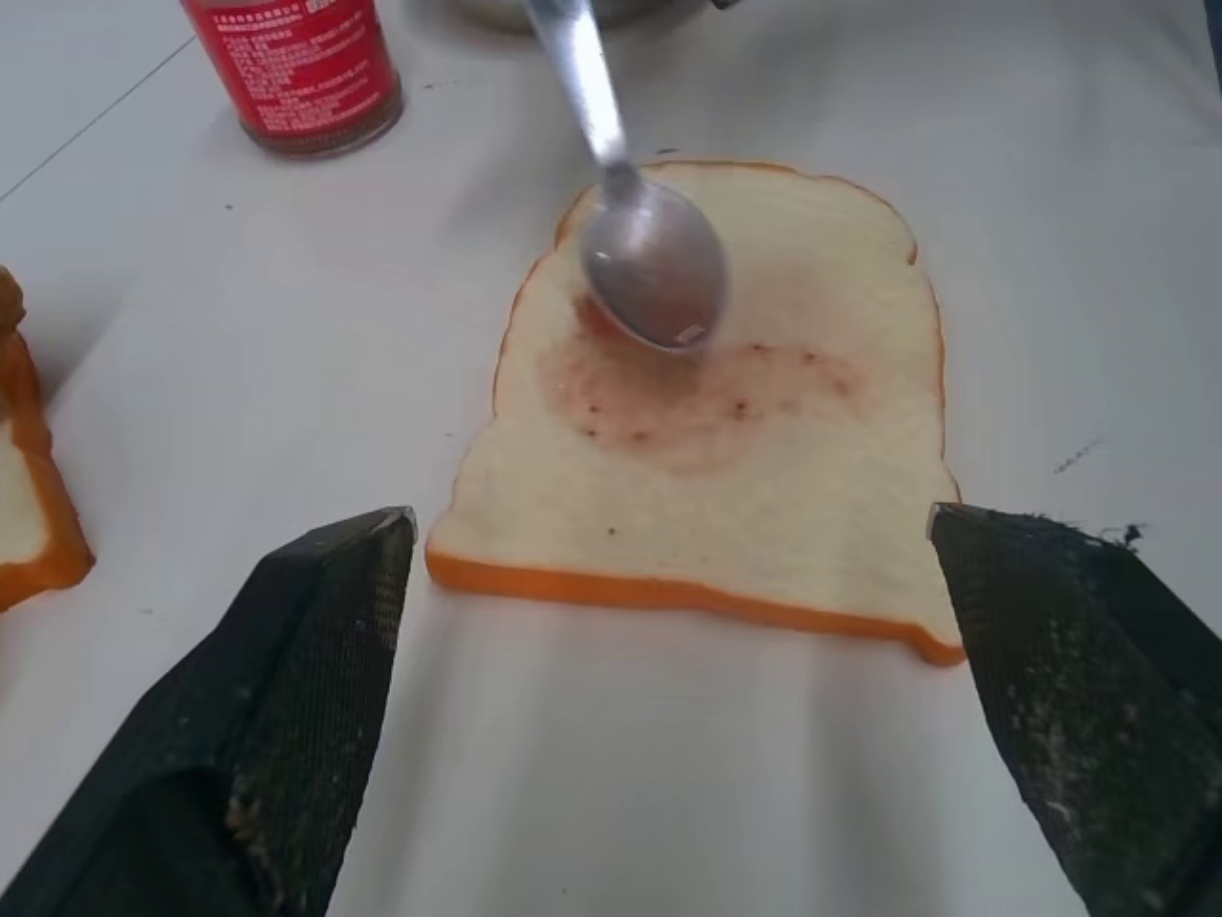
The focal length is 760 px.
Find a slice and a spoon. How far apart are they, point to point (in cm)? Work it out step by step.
Slice: pixel (757, 478), depth ≈ 15.5 cm
Spoon: pixel (652, 249), depth ≈ 15.9 cm
Offset in the image plane ≈ 5.3 cm
Depth offset = 15.9 - 15.5 = 0.4 cm
Distance = √(offset in the image plane² + depth offset²) = √(5.3² + 0.4²) = 5.3 cm
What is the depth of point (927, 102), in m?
0.242
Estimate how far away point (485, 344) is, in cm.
19.8
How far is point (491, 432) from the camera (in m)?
0.167
